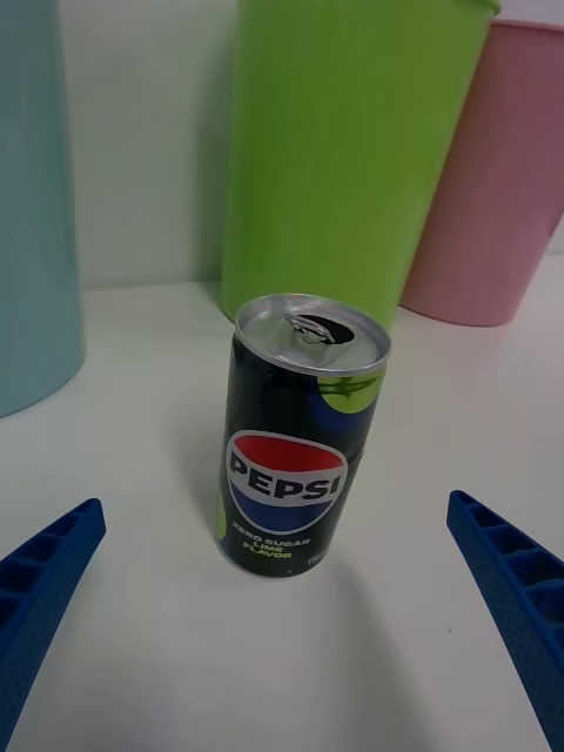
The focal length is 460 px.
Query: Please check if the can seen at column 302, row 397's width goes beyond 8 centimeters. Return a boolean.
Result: False
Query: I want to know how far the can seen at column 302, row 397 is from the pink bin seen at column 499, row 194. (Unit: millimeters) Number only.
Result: 326
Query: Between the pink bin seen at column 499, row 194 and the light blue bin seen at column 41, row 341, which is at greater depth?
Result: pink bin
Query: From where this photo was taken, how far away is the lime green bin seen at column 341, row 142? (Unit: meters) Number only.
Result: 0.272
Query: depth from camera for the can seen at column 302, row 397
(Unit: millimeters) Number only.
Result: 137
